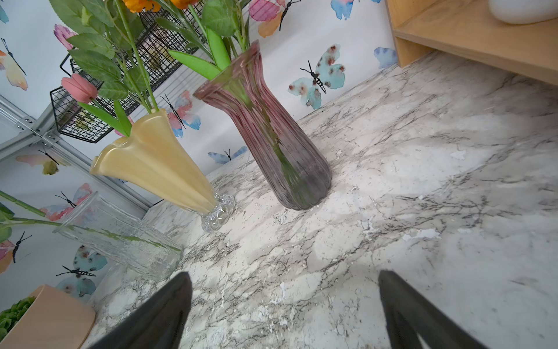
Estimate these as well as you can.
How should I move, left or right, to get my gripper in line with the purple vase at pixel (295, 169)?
right
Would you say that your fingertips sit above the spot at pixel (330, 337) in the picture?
yes
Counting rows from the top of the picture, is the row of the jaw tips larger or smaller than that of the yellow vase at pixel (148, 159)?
larger
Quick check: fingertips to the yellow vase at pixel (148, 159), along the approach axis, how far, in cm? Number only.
21.7
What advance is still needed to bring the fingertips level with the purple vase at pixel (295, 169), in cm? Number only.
18.4
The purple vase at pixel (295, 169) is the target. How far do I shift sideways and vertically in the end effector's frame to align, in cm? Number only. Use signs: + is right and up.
1.9, -2.9
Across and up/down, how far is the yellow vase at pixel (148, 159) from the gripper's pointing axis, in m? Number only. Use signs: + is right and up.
-0.209, -0.029
